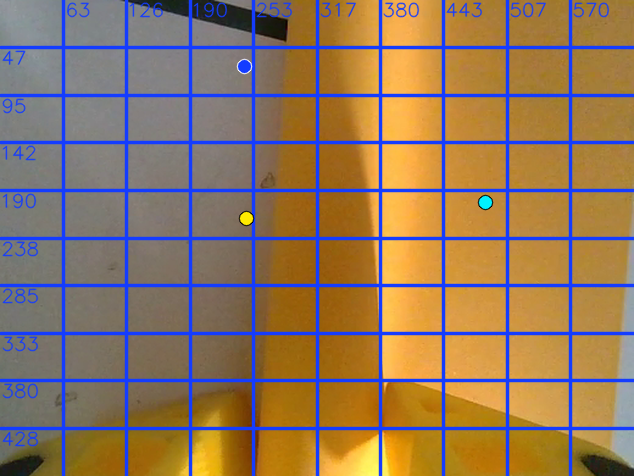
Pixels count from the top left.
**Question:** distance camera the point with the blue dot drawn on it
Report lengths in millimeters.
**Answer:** 78 mm

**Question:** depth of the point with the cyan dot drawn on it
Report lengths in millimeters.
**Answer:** 93 mm

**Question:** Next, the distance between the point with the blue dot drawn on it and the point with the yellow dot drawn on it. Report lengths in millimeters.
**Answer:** 25 mm

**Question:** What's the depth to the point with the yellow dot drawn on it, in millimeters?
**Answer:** 80 mm

